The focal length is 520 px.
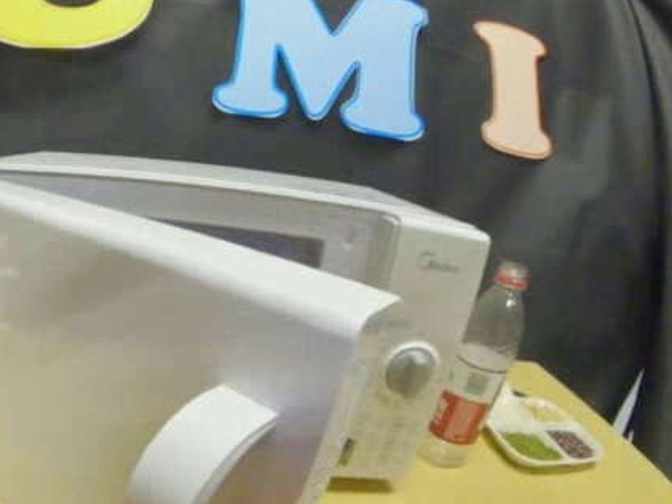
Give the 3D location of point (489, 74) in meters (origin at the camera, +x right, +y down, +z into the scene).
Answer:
(0.325, -0.388, 0.916)

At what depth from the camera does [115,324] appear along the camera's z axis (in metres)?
0.158

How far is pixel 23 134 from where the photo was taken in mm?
664

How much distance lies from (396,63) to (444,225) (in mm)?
596

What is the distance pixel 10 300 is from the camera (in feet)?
0.651

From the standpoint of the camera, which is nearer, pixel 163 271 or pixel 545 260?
pixel 163 271

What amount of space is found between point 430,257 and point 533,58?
2.699ft

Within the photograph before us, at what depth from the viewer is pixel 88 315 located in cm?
16.6

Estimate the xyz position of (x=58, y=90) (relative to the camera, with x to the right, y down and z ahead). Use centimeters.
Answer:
(-40.5, -30.5, 67.4)

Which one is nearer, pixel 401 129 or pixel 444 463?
pixel 444 463

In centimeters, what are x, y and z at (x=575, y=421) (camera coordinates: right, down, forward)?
(38.3, 25.8, 67.2)

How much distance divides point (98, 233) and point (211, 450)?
0.317 ft

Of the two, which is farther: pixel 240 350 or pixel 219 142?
pixel 219 142

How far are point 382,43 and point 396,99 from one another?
0.384 ft

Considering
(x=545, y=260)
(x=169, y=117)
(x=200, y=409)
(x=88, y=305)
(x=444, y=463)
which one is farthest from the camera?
(x=545, y=260)

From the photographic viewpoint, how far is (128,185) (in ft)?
1.036

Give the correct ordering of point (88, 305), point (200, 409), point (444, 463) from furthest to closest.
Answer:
point (444, 463)
point (88, 305)
point (200, 409)

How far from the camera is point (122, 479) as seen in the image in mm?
159

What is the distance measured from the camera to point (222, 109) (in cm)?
78.4

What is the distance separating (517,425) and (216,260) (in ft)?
2.000

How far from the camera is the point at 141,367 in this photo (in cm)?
15.2

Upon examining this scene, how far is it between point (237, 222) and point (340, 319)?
231mm

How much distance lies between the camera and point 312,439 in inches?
4.87
